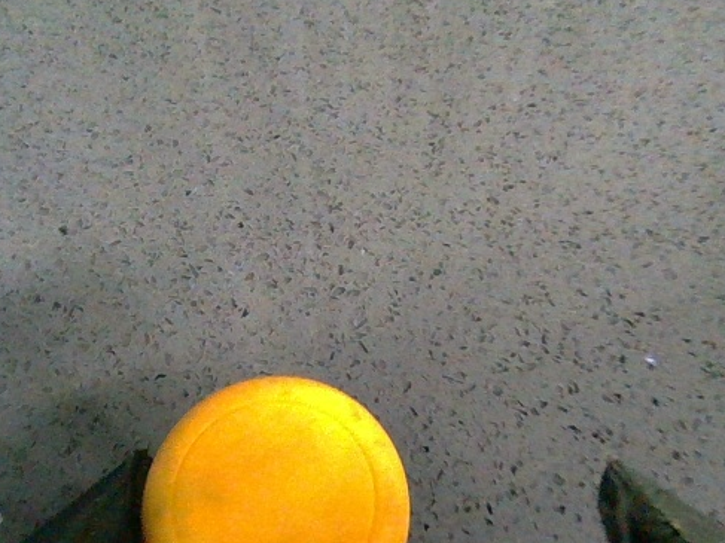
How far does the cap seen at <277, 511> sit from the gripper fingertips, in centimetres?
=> 2.5 cm.
